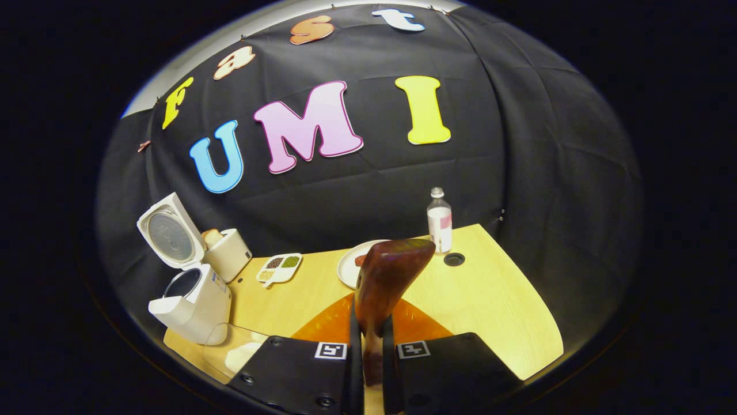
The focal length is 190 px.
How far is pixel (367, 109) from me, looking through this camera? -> Depth: 51.4cm.
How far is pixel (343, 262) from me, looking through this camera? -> Depth: 50.1cm.
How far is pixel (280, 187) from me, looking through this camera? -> Depth: 61.1cm.
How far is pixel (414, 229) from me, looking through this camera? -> Depth: 70.0cm.
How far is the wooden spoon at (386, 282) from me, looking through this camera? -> Depth: 7.4cm.
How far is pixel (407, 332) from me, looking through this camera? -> Depth: 7.9cm.
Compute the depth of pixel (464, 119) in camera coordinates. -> Approximately 52.8cm.
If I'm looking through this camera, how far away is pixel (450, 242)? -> Close to 44.6cm.
